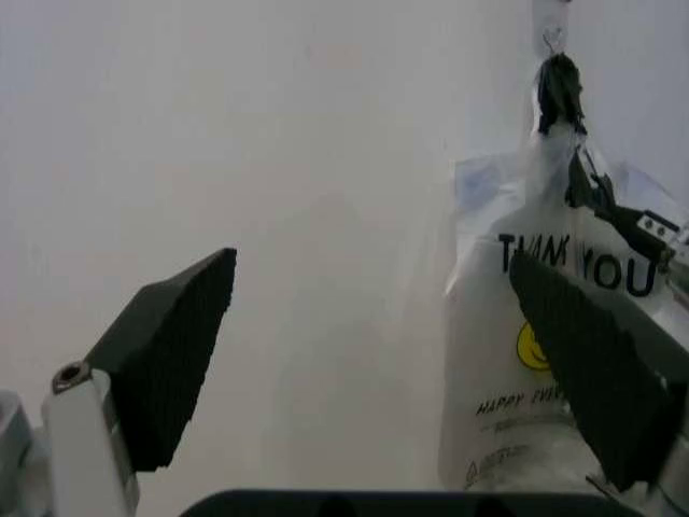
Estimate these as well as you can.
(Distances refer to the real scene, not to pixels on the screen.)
* **Distance (pixel [474, 416], pixel [450, 57]):** 12.6 inches
* **distance camera to pixel [474, 416]:** 16.6 inches
* **pixel [582, 236] depth value:** 15.7 inches
* **closer one (pixel [135, 167], pixel [444, 416]):** Pixel [135, 167]
* **range to pixel [450, 57]:** 15.8 inches
* **pixel [387, 351] camera distance:** 17.2 inches
* **pixel [202, 461] distance to camera:** 17.0 inches
* **direct distance pixel [387, 351]–pixel [135, 167]:** 13.1 inches
